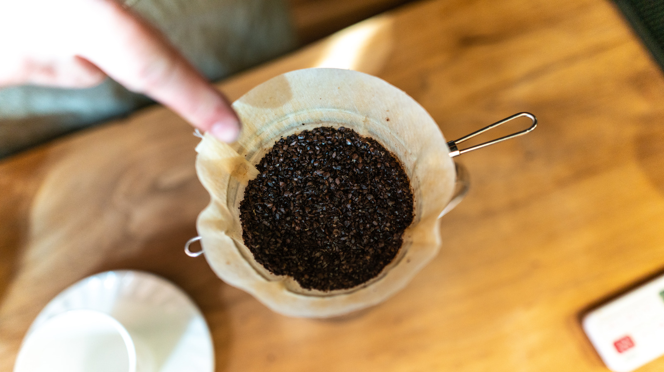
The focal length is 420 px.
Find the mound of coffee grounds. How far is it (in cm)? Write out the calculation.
Pixel: (326, 209)
Edges: (242, 234), (410, 185)
Span in the image = √((410 - 242)² + (234 - 185)²) = 175 px
True span ≈ 8.9 cm
Depth = focal length · true span / span in the image = 420 · 8.9 / 175 = 21.4 cm
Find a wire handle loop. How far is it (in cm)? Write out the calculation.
Pixel: (508, 137)
Edges: (450, 150), (536, 118)
Span in the image = √((536 - 450)² + (150 - 118)²) = 92 px
True span ≈ 3.9 cm
Depth = focal length · true span / span in the image = 420 · 3.9 / 92 = 17.8 cm
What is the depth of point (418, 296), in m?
0.23
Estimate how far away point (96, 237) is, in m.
0.24
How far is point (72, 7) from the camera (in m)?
0.15
